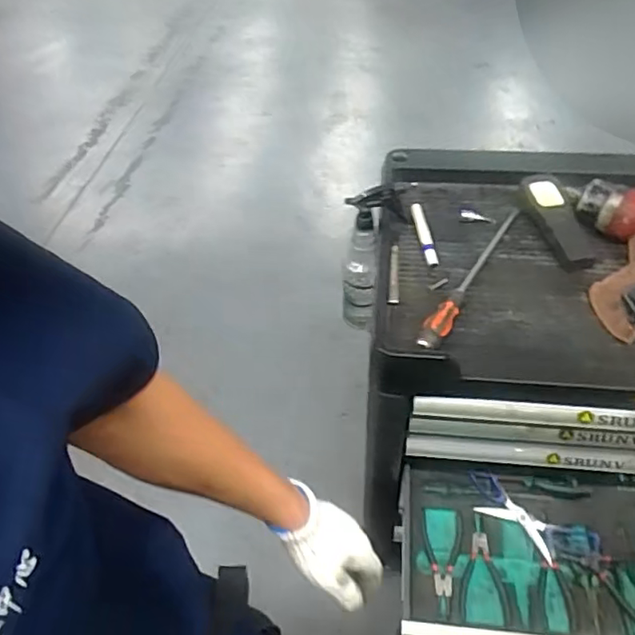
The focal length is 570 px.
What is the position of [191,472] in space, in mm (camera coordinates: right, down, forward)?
(-106, 131, 479)

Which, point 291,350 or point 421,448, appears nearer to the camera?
point 421,448

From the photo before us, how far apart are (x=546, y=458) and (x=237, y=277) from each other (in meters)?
1.474

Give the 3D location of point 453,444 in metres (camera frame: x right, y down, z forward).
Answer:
(0.211, 0.196, 0.881)

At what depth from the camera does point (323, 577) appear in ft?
1.889

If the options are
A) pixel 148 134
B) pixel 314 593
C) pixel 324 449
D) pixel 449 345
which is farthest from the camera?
pixel 148 134

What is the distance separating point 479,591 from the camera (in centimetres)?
86.1

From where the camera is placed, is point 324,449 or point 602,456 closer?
point 602,456

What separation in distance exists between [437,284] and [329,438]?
1116 millimetres

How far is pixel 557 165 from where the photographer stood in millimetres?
963

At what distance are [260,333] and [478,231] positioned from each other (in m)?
1.269

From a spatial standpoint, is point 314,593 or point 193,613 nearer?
point 193,613

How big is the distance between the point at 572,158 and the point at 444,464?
56.2 centimetres

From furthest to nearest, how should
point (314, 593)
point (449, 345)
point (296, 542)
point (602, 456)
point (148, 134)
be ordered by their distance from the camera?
point (148, 134)
point (314, 593)
point (602, 456)
point (449, 345)
point (296, 542)

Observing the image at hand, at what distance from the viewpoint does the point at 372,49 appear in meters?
2.381

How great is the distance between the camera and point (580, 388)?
2.371 ft

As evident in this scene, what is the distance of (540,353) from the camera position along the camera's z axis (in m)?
0.750

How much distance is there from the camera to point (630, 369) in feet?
2.377

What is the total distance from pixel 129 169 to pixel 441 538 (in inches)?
73.52

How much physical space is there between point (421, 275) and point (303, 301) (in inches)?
46.79

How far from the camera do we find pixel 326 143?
2.270 metres

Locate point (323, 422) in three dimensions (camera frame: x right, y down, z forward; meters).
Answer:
(0.019, 0.344, 1.859)

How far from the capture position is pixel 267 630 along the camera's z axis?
624mm
